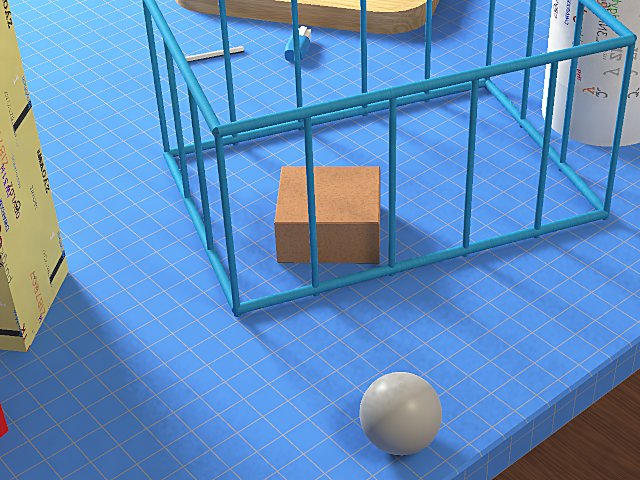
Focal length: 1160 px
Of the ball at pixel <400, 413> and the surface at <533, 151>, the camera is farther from the surface at <533, 151>.
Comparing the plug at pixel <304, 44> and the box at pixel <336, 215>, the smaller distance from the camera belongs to the box.
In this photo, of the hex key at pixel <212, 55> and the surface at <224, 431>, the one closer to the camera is the surface at <224, 431>.
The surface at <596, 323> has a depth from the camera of 68.1 cm.
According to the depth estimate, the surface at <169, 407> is 64.1 cm from the camera.
